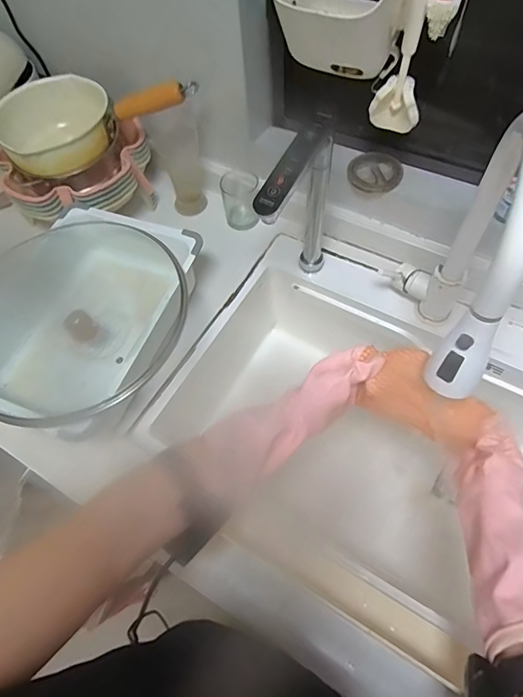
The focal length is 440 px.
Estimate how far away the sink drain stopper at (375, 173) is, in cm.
68.9
